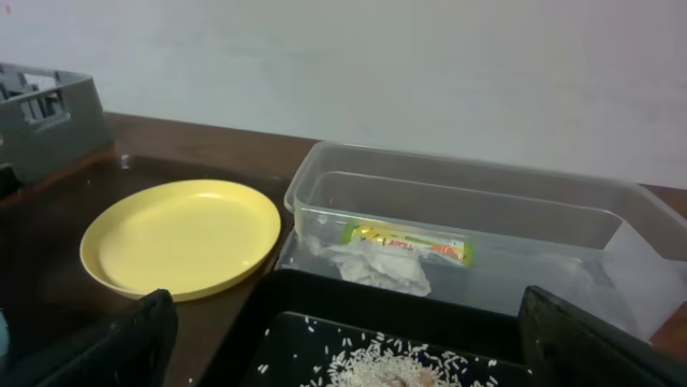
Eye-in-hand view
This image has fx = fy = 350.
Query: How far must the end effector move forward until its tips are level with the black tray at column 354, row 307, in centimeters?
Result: 14.6 cm
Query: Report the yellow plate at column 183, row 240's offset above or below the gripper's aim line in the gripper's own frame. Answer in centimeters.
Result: Down: 12.4 cm
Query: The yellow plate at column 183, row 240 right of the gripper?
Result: No
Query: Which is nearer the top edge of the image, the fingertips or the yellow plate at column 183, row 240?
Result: The yellow plate at column 183, row 240
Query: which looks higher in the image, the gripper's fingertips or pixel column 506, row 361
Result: The gripper's fingertips
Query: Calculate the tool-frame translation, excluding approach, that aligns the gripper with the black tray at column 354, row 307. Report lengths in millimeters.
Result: Right: 11 mm, down: 131 mm
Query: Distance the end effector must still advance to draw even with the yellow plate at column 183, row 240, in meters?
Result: 0.234 m
